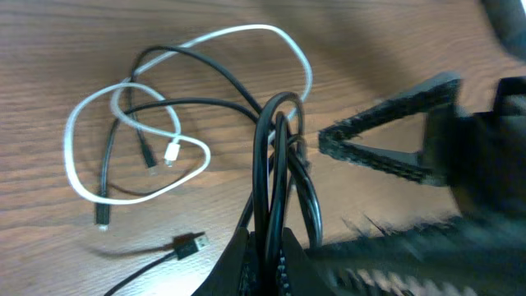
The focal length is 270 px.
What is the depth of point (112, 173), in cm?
25.3
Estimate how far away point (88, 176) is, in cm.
24.6
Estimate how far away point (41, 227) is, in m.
0.228
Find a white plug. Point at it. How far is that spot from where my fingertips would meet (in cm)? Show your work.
Where the fingertips would meet: at (262, 243), depth ≈ 9.5 cm
White plug: at (174, 147), depth ≈ 27.8 cm
Forward = object depth − fingertip depth = 27.8 − 9.5 = 18.3 cm
Right of the fingertips ≈ -9.3 cm
Down from the fingertips ≈ -3.5 cm
Straight-line distance = √(forward² + right² + down²) = √(18.3² + (-9.3)² + (-3.5)²) = 20.8 cm
